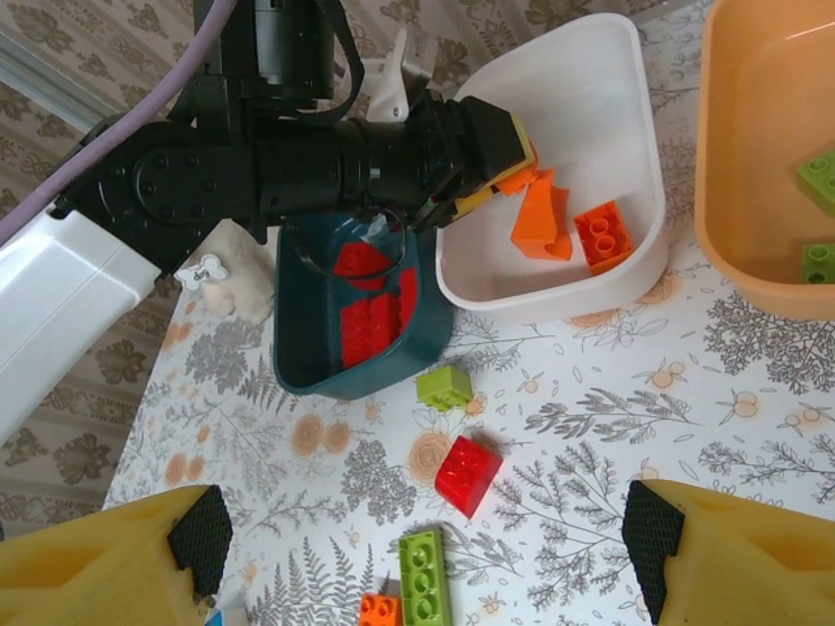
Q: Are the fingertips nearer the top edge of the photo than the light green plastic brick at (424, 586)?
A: yes
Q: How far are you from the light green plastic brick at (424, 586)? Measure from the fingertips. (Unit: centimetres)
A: 30.1 cm
